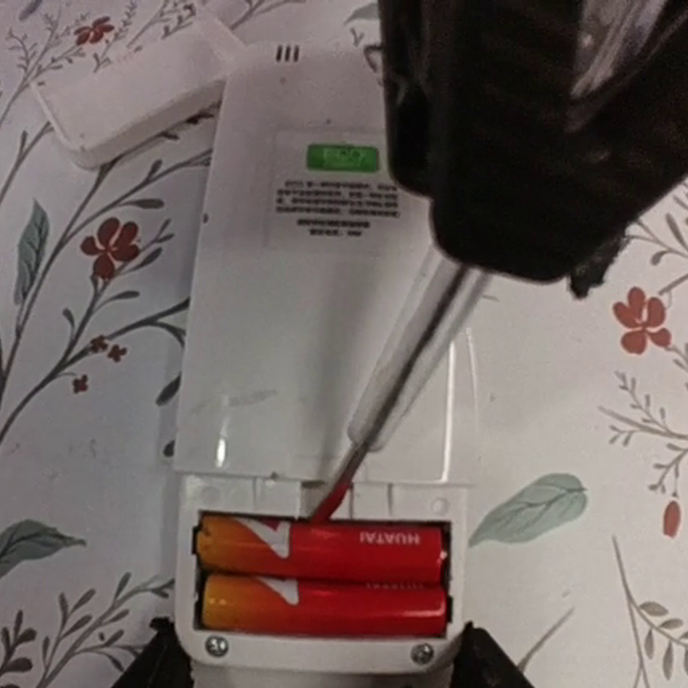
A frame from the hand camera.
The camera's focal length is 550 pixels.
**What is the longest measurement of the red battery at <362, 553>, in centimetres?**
Tip to tip, the red battery at <362, 553> measures about 4.3 centimetres.

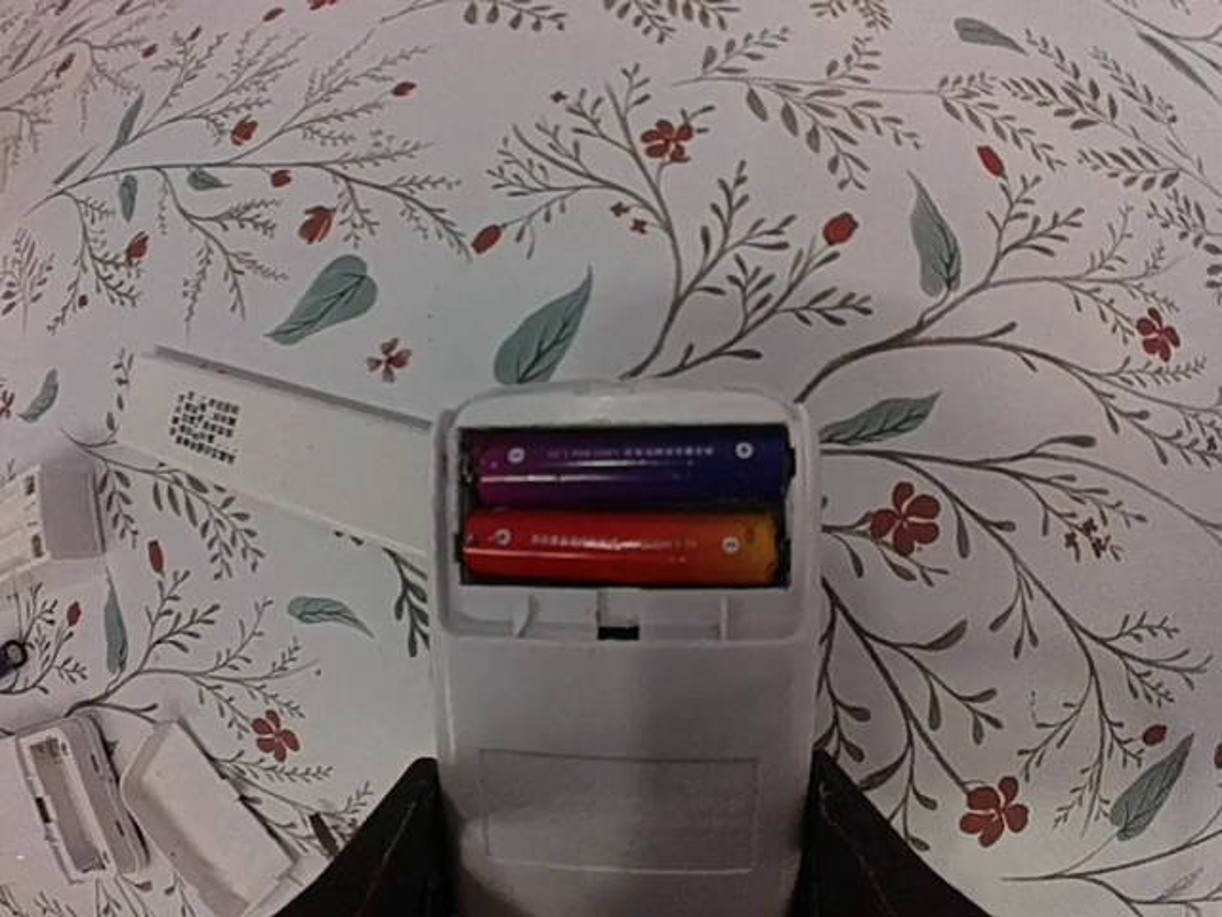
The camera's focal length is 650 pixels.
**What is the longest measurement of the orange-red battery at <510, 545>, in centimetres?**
Tip to tip, the orange-red battery at <510, 545> measures about 4.2 centimetres.

